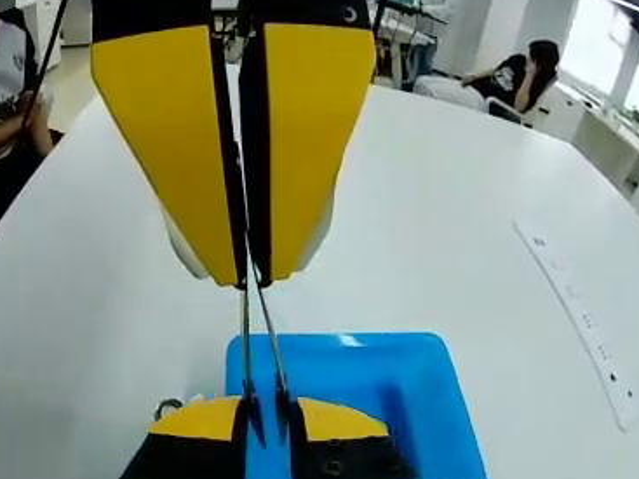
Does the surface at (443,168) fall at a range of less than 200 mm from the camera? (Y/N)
N

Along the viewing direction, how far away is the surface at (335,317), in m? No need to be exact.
0.26 m

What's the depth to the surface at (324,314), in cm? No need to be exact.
26 cm

